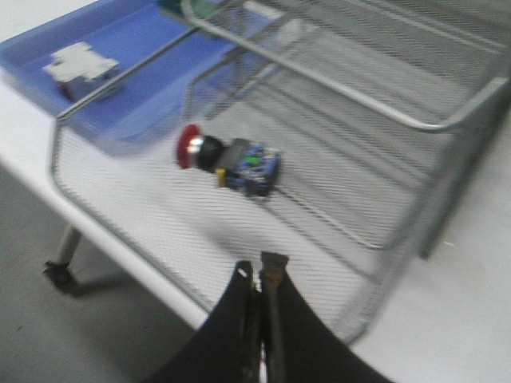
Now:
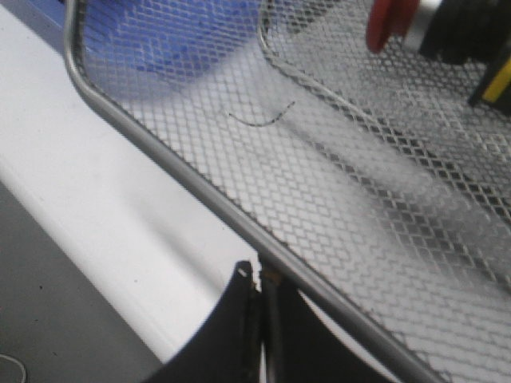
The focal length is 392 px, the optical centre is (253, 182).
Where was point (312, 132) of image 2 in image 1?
hidden
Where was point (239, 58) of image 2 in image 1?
hidden
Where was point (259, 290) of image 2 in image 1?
on the gripper
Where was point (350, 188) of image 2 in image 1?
[239, 197]
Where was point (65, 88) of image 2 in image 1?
[82, 148]
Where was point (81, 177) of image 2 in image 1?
[92, 194]
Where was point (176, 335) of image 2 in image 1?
[143, 266]
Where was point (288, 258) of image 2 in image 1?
moved
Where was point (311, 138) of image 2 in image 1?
hidden
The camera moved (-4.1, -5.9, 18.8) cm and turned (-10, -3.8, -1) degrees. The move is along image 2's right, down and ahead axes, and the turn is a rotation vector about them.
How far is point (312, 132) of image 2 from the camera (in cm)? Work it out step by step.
Same point in image 1: hidden, so can't triangulate
Depth ≈ 23.7 cm
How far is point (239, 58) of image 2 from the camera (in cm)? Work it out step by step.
Same point in image 1: hidden, so can't triangulate
Depth ≈ 26.7 cm
